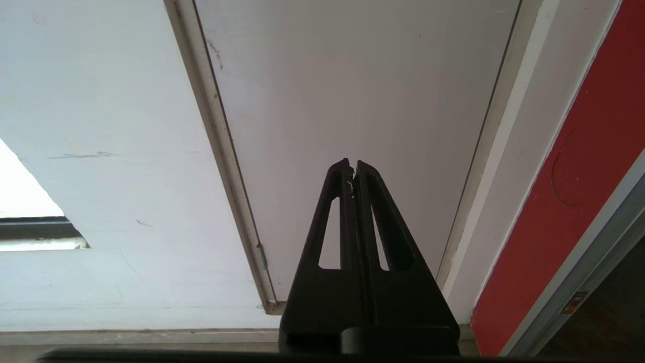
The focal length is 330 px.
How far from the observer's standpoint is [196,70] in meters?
0.556

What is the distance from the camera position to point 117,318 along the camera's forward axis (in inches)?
42.18

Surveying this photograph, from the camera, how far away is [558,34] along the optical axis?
1.608 feet

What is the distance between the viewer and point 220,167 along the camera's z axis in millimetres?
666

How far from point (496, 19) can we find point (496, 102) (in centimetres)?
14.7

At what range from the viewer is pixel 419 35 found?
52.4cm

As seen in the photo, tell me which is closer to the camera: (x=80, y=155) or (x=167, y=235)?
(x=80, y=155)

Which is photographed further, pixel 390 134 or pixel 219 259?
pixel 219 259

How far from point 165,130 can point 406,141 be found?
46.3 cm

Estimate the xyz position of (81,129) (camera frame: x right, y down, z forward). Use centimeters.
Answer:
(-45.1, -10.2, 60.6)

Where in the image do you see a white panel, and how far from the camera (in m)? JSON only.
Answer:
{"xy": [352, 91], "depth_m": 0.584}

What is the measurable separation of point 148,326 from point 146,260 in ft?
1.292

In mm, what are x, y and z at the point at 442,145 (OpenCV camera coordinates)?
(242, -77, 658)

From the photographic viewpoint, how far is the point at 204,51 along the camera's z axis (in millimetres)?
541

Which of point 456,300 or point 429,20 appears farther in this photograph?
point 456,300

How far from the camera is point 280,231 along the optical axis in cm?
82.4

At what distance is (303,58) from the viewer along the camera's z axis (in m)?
0.549

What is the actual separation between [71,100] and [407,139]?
0.619 meters
